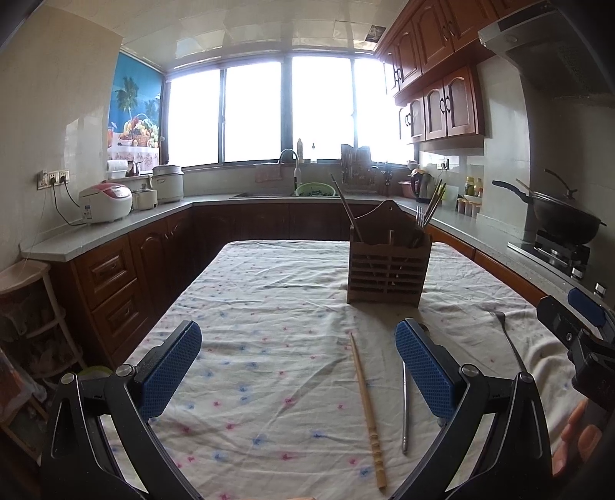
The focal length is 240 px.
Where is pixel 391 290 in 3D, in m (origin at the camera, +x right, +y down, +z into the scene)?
(0.174, 0.070, 0.405)

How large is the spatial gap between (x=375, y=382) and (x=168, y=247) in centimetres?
139.1

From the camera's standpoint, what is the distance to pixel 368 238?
1.432 feet

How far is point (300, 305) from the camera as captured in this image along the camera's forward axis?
1.368ft

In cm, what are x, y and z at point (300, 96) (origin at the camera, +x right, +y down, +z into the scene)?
(3.9, -153.6, 198.4)

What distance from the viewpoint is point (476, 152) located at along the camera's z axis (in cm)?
114.8

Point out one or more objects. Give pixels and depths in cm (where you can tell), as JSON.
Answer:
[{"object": "fork", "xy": [509, 342]}, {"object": "sink", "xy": [263, 195]}, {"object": "wooden chopstick", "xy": [367, 412], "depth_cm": 20.4}]

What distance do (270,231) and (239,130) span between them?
1241 mm

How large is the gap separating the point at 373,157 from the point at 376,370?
7.312 feet

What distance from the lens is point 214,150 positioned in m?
2.163

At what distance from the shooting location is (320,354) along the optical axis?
0.980ft

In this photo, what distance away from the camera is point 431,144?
1.652m

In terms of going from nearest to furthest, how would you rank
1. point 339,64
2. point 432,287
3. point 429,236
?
point 429,236
point 432,287
point 339,64

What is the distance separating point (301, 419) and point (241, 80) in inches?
104.43

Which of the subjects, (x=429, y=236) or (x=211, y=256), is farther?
(x=211, y=256)

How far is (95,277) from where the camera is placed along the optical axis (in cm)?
70.4

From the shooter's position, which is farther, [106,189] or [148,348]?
[106,189]

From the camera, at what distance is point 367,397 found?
0.223 metres
